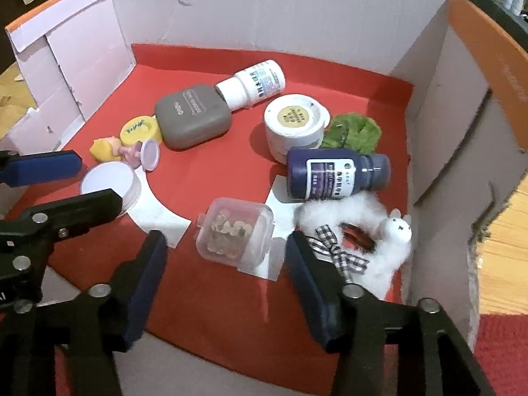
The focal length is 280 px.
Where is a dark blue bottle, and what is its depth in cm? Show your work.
Location: (336, 173)
Opposite edges: (338, 199), (339, 148)
Size in the image = √((339 - 338)² + (199 - 148)²) = 51 px
Physical size ≈ 2.6 cm
Distance = focal length × physical size / size in the image = 280 × 2.6 / 51 = 14.3 cm
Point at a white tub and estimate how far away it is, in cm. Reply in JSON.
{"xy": [295, 124], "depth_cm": 15.1}
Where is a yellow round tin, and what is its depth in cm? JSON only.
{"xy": [139, 128], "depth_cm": 18.6}
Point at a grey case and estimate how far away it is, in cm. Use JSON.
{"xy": [192, 115], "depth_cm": 17.9}
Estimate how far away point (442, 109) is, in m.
0.126
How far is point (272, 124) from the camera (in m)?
0.152
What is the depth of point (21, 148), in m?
0.170
